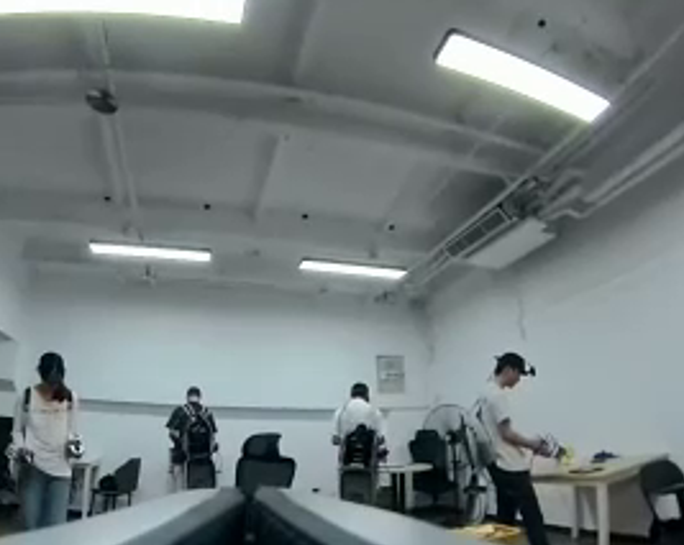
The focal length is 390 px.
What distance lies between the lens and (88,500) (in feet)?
10.585

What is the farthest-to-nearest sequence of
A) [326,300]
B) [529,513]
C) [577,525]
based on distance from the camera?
[326,300] → [577,525] → [529,513]

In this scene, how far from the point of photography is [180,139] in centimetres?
315.5

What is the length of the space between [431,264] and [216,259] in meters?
2.758

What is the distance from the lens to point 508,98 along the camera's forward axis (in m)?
3.234

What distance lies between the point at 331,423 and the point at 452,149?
142.83 inches

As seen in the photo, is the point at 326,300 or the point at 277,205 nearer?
the point at 277,205

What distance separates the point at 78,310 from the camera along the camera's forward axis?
4245 mm

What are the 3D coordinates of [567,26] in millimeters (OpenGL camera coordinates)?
(1769, 1831, -2612)

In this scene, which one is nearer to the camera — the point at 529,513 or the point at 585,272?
the point at 529,513

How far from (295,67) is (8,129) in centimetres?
257.7

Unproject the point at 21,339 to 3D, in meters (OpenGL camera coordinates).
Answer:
(-4.039, -0.821, -3.800)

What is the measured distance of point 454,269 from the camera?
5541 millimetres

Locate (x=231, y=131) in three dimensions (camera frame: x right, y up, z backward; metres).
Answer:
(-0.914, 1.242, -3.178)

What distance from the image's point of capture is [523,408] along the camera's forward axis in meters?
4.127

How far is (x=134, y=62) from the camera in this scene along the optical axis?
246.1cm

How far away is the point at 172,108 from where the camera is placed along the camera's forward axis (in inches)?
102.14

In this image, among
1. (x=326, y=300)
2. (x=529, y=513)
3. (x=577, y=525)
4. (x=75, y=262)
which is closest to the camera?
(x=529, y=513)

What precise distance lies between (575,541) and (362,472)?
2117 millimetres

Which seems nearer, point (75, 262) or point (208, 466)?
point (208, 466)

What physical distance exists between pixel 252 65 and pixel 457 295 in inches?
158.27

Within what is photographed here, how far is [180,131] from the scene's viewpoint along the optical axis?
120.75 inches

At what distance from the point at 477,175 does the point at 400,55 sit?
1.639m
